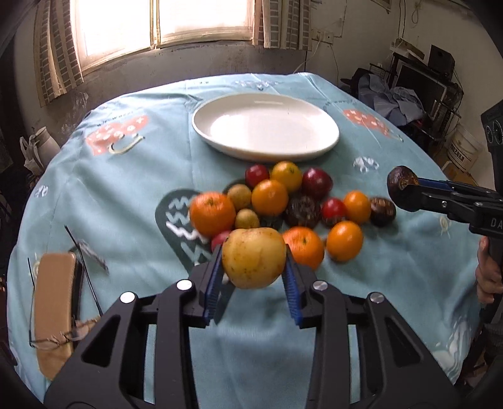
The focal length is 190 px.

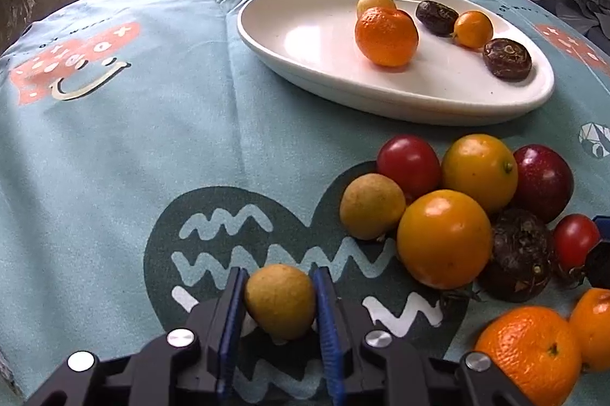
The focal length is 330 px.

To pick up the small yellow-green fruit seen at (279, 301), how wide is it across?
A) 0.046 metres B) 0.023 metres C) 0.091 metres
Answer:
B) 0.023 metres
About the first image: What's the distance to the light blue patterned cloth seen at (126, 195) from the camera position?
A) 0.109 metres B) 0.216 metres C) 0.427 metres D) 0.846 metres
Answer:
B) 0.216 metres
